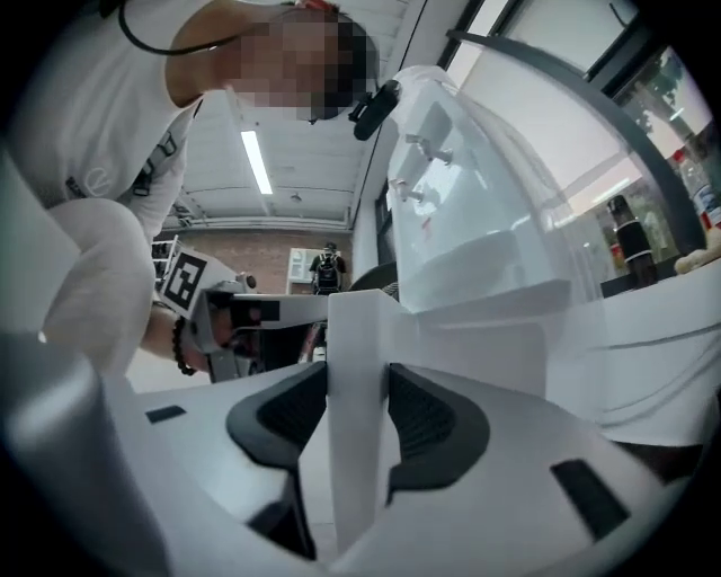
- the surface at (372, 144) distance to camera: 190.3 centimetres
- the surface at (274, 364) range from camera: 17.7 centimetres
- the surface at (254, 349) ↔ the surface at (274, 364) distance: 2.9 centimetres
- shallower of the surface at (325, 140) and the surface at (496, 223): The surface at (496, 223)
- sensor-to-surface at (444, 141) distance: 24.2 centimetres
